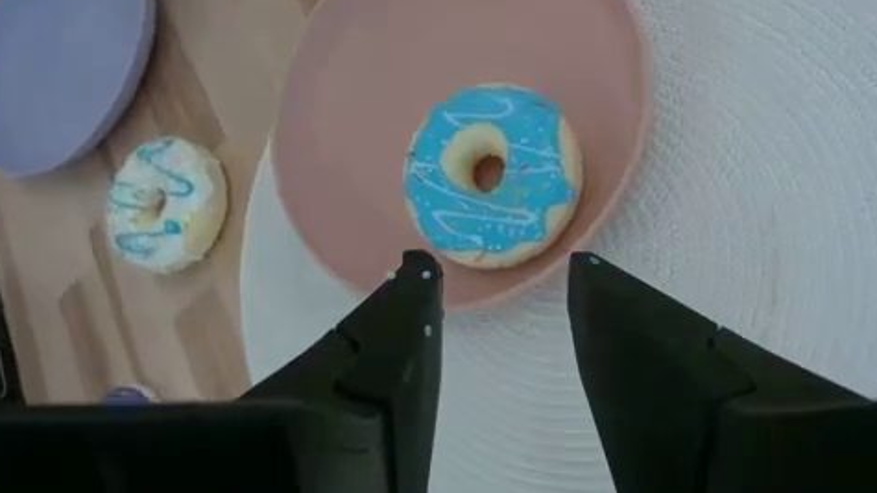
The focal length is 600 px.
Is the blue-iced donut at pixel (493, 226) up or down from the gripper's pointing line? Down
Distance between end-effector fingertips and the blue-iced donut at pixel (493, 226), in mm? 143 mm
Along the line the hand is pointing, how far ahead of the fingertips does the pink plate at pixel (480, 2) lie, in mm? 225 mm
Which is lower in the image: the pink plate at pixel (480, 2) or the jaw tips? The jaw tips
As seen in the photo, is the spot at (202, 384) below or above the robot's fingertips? Below
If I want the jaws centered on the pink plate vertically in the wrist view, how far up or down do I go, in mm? Up by 29 mm
